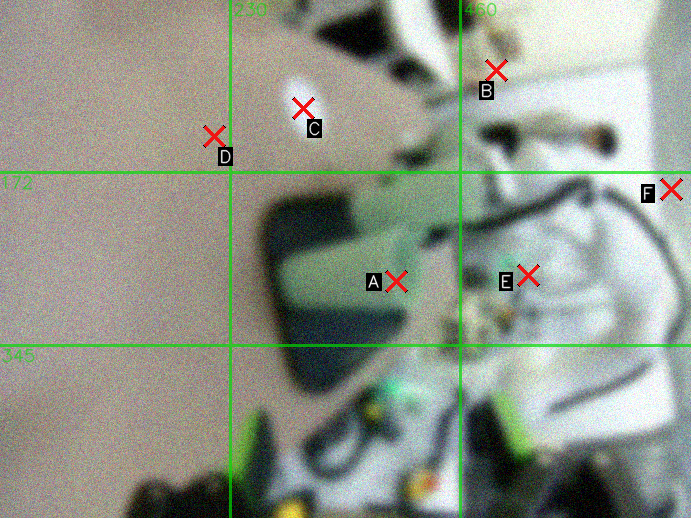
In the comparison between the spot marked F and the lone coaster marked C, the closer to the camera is the lone coaster marked C.
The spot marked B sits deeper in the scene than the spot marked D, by 260 cm.
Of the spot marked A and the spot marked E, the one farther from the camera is the spot marked E.
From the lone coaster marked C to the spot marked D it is 20 cm.
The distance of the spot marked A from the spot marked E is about 199 cm.
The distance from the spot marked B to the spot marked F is 221 cm.
